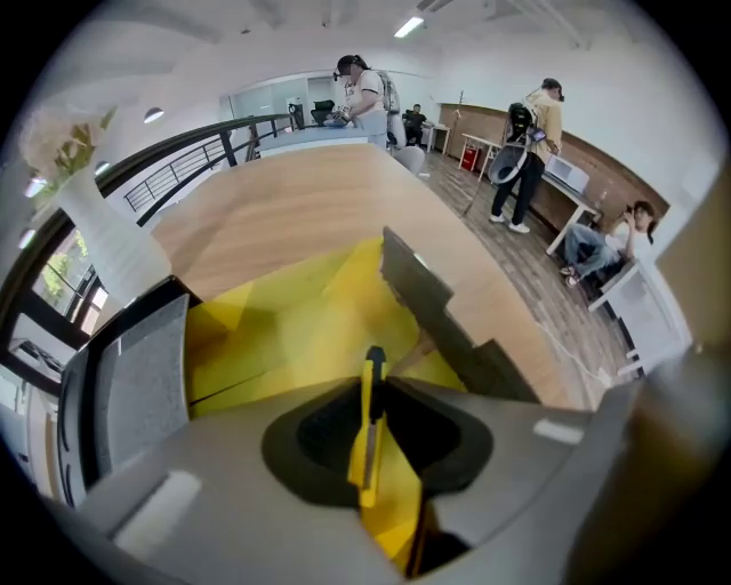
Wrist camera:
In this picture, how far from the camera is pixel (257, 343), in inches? around 5.3 in
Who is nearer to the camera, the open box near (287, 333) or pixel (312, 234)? the open box near (287, 333)
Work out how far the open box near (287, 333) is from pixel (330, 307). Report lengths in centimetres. around 4.5 cm
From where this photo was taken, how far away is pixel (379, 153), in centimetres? around 51.9 cm
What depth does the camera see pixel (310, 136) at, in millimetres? around 1020 mm
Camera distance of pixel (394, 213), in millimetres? around 263 mm
